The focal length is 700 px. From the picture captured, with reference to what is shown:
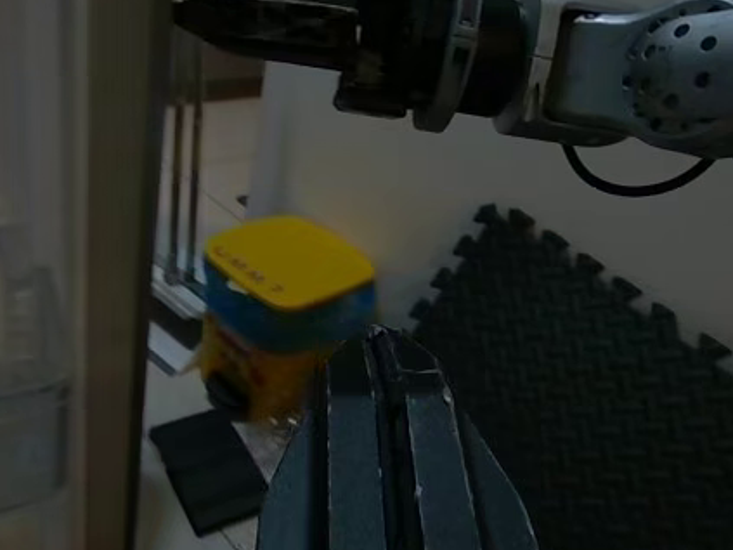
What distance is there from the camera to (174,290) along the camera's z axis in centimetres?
119.8

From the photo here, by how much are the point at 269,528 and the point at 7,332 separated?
0.978 feet

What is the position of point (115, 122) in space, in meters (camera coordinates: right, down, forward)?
(-0.107, -0.065, 0.287)

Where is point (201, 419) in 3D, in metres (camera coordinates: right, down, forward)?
(-0.262, 0.229, 1.091)

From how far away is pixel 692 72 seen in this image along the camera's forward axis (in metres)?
0.271

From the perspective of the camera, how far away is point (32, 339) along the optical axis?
0.326m

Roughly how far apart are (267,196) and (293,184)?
0.073 meters

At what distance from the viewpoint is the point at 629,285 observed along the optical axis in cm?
86.5

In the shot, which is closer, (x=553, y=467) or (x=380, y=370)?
(x=380, y=370)

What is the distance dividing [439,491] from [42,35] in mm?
254

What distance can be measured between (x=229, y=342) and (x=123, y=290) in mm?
758

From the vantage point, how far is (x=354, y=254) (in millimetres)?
1127

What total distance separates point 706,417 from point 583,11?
62.1 cm

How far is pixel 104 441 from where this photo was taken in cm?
37.8

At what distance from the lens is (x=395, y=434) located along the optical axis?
0.266 ft

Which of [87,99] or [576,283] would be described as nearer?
[87,99]

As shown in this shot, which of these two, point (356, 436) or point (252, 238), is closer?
point (356, 436)

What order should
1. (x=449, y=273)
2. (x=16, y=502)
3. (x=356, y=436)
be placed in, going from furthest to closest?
1. (x=449, y=273)
2. (x=16, y=502)
3. (x=356, y=436)

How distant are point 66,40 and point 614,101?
0.733 ft

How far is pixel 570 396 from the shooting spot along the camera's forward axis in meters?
0.858

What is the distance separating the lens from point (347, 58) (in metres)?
0.298

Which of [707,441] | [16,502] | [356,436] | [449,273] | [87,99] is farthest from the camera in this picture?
[449,273]

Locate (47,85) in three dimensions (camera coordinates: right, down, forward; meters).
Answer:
(-0.127, -0.075, 0.267)
